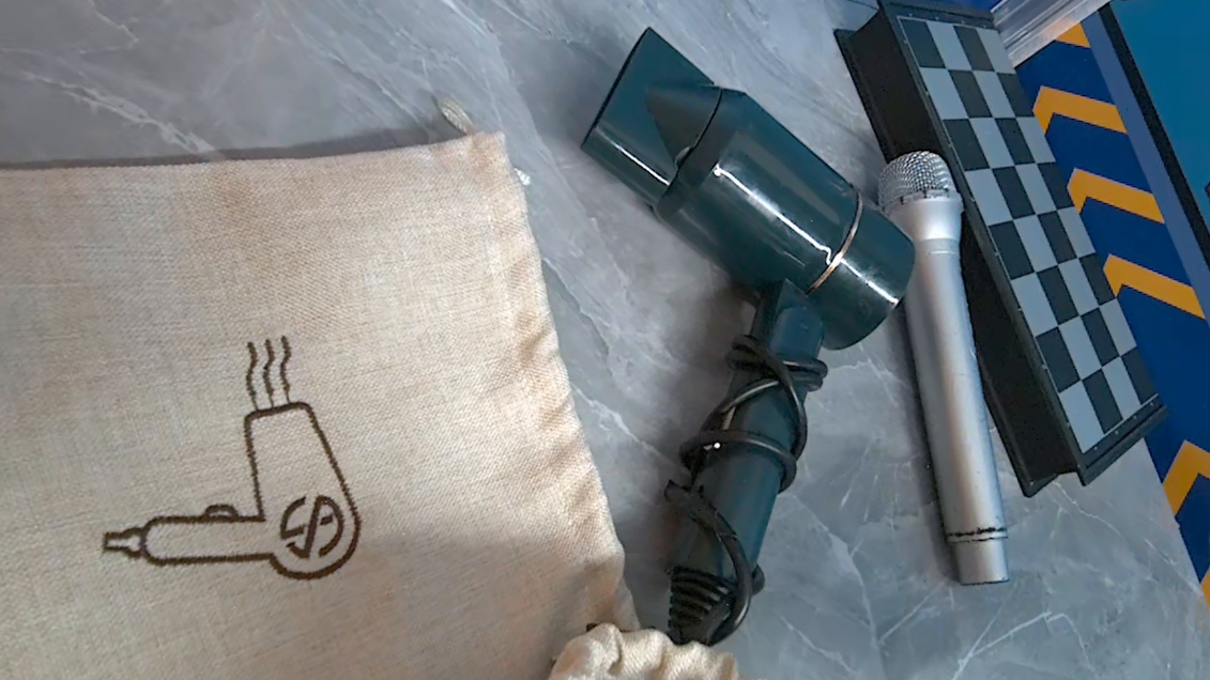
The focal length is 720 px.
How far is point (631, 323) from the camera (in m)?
0.320
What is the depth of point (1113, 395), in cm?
48.5
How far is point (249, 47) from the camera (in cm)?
25.8
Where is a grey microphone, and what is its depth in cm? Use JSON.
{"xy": [919, 192], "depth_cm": 41.7}
